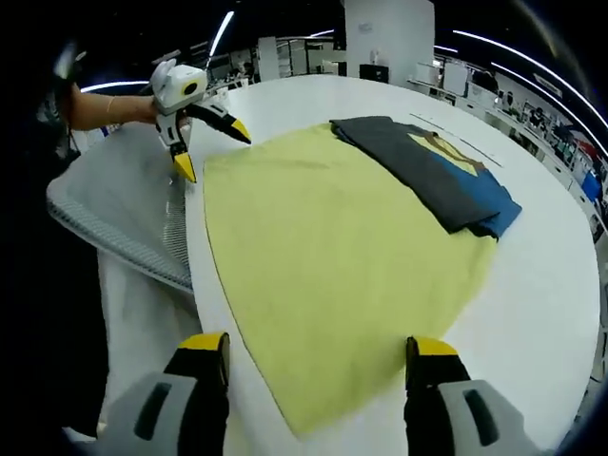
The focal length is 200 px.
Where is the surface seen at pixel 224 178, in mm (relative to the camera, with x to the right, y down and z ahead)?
(-111, -70, 258)

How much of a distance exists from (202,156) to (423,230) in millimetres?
378

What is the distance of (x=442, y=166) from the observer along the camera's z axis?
0.769 feet

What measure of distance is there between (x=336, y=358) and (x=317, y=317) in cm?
3.1

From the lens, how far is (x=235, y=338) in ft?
0.385

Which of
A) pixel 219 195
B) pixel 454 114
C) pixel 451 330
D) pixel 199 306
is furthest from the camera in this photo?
pixel 454 114

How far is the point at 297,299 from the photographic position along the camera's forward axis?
13.3 centimetres

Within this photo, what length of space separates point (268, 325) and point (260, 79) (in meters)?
6.252

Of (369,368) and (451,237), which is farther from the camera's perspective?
(451,237)

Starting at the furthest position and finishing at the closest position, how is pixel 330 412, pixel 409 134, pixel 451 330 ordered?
pixel 409 134 → pixel 451 330 → pixel 330 412

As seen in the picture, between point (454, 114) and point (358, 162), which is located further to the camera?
point (454, 114)

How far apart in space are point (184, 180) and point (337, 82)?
1094 mm

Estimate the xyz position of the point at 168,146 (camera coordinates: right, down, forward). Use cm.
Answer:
(-19.1, -11.8, 22.0)

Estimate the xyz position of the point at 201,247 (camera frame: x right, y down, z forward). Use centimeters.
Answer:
(-10.1, 1.7, 17.8)

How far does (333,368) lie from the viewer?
0.099m

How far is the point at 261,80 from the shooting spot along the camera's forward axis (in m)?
4.487

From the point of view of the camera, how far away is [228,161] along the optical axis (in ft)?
0.965

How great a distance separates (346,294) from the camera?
132mm

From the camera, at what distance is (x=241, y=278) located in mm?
149

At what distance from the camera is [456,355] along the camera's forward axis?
0.199 ft

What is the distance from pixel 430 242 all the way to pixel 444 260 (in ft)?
0.071

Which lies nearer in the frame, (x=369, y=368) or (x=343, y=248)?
(x=369, y=368)

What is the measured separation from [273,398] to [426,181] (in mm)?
265
